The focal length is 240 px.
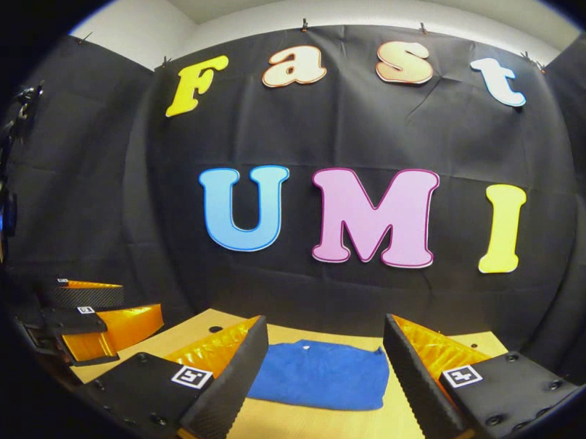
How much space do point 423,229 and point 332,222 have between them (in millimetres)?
267

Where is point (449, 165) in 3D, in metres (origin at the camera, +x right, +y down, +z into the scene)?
(0.450, -0.182, 0.550)

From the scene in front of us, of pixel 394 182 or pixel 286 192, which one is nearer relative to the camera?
pixel 394 182

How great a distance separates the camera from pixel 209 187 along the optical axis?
0.783 metres

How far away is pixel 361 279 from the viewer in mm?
655

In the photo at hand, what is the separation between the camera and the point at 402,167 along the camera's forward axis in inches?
23.54

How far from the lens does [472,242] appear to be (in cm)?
52.7

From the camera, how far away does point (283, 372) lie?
1.643 feet

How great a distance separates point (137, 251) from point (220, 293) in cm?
41.4

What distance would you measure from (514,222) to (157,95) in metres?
1.614

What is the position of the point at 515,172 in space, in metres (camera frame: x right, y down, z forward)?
(0.696, -0.176, 0.469)

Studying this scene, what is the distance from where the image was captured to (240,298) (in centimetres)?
82.5

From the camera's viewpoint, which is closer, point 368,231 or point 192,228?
point 368,231

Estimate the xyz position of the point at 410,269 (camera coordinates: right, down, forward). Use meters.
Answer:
(0.336, 0.166, 0.599)

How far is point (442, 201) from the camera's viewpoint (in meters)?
0.560

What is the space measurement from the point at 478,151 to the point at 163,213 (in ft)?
3.923

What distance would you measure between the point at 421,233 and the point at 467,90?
0.607 m

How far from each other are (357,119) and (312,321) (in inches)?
30.39

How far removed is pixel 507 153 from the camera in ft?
1.562

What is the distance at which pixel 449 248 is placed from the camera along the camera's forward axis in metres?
0.555
